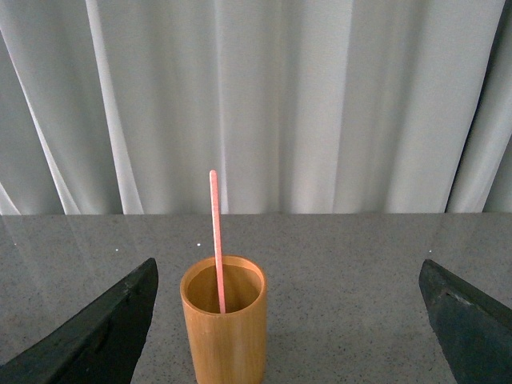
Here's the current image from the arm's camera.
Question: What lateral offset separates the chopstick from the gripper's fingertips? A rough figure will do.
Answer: left by 2 inches

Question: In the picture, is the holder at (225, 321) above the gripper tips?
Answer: no

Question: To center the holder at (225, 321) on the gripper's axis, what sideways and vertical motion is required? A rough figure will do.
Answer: left by 1 inch, down by 6 inches

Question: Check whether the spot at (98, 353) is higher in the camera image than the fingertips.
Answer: no

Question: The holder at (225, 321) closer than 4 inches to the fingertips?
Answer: no

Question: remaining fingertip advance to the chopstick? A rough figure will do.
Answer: 7 inches

